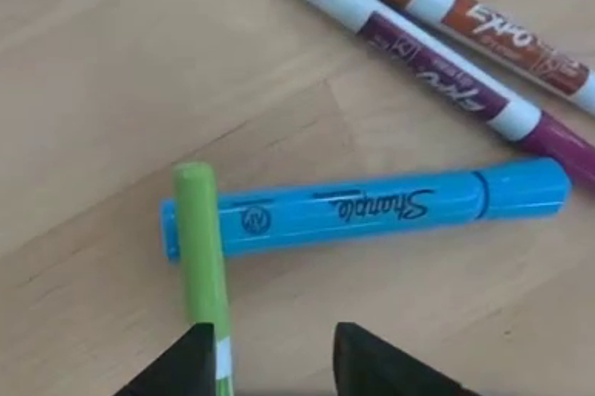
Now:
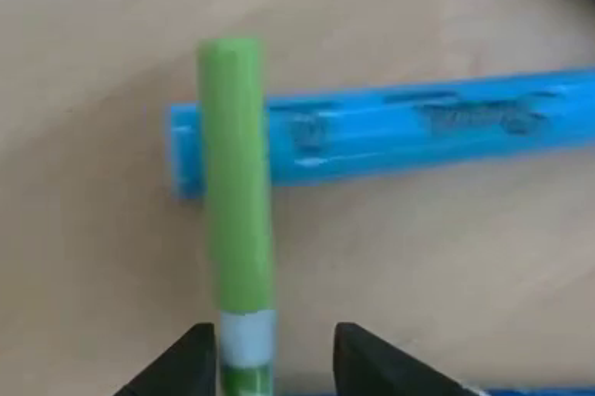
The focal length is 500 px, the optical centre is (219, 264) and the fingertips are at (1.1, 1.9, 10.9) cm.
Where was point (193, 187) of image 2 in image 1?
[176, 255]
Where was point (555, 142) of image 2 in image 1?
[438, 224]
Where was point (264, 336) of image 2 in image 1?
[228, 357]
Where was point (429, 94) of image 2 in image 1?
[342, 192]
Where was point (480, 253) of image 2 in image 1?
[397, 299]
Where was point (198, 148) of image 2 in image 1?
[179, 233]
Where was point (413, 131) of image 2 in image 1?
[331, 218]
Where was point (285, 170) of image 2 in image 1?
[240, 244]
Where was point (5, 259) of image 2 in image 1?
[49, 302]
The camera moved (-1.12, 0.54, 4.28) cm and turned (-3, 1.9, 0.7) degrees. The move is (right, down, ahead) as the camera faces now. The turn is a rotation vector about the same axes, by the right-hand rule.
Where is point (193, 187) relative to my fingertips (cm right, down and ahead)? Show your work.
Same point in image 1: (176, 255)
Lens distortion: small
With the camera's turn undone = (176, 255) rotated by (3, -1.9, -0.7) degrees = (159, 229)
Parallax in y = 229 − 187 = 42 px
Pixels from centre = 229 − 264 = -35 px
Depth = (focal length × move down − pixels from centre × move ahead) ÷ parallax = (500 × 0.54 − (-35) × 4.28) ÷ 42 = (270 − (-149.8)) ÷ 42 = 419.8 ÷ 42 = 10.0 cm
Right of the camera = (x − centre x) × depth ÷ focal length = (193 − 219) × 10.0 ÷ 500 = -0.5 cm
Down from the camera = (y − centre y) × depth ÷ focal length = (187 − 264) × 10.0 ÷ 500 = -1.5 cm
Offset = (right, down, depth) − fingertips = (-0.5, -1.5, 10.0) − (1.1, 1.9, 10.9) = (-1.6, -3.4, -0.9) cm
If I closed now, would that point be between the fingertips? no
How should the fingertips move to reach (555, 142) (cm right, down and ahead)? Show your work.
Same point in image 1: (438, 224)
Lens distortion: small
With the camera's turn undone = (438, 224) rotated by (3, -1.9, -0.7) degrees = (419, 196)
Parallax in x = 419 − 555 = -136 px
Pixels from centre = 419 − 219 = 200 px
Depth = (focal length × move right − pixels from centre × move ahead) ÷ parallax = (500 × (-1.12) − 200 × 4.28) ÷ (-136) = (-560 − 856) ÷ (-136) = -1416 ÷ (-136) = 10.4 cm
Right of the camera = (x − centre x) × depth ÷ focal length = (555 − 219) × 10.4 ÷ 500 = 7.0 cm
Down from the camera = (y − centre y) × depth ÷ focal length = (142 − 264) × 10.4 ÷ 500 = -2.5 cm
Offset = (right, down, depth) − fingertips = (7.0, -2.5, 10.4) − (1.1, 1.9, 10.9) = (5.9, -4.4, -0.5) cm
If I closed now, would that point be between the fingertips? no
